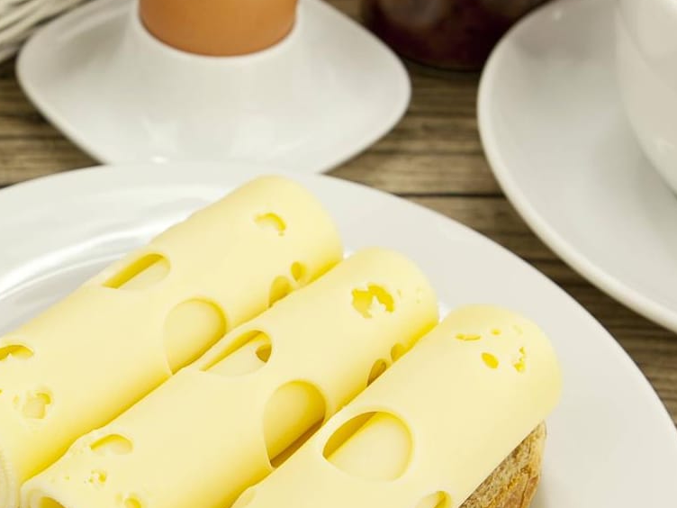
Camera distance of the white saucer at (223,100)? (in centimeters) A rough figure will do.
49 cm
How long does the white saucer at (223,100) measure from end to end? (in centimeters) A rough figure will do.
11 cm
